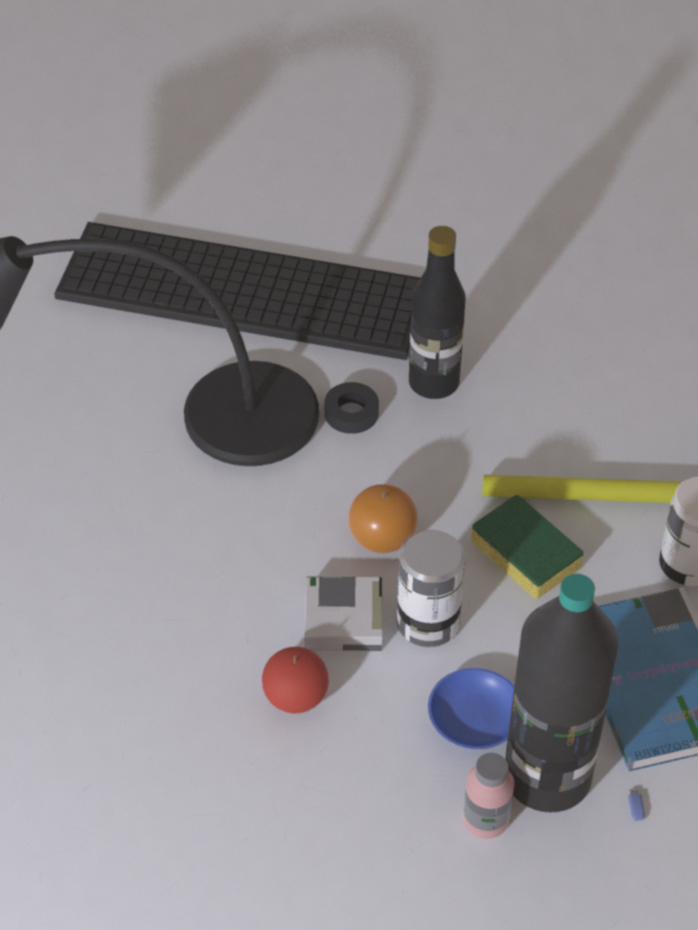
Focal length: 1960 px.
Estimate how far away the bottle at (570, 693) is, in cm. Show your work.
Physical size ≈ 8.5 cm
Endpoints: (514, 686), (607, 698)
Size in pixels = √((607 - 514)² + (698 - 686)²) = 94 px
Depth = focal length × physical size / size in pixels = 1960 × 8.5 / 94 = 177.2 cm
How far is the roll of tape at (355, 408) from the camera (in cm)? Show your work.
Physical size ≈ 6.1 cm
Endpoints: (324, 408), (378, 408)
Size in pixels = 378 - 324 = 54 px
Depth = focal length × physical size / size in pixels = 1960 × 6.1 / 54 = 221.4 cm
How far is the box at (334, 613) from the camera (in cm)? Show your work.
Physical size ≈ 7.8 cm
Endpoints: (305, 613), (381, 613)
Size in pixels = 381 - 305 = 76 px
Depth = focal length × physical size / size in pixels = 1960 × 7.8 / 76 = 201.2 cm
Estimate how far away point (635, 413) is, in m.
2.249
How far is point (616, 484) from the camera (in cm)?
214.8
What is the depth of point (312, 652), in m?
1.968
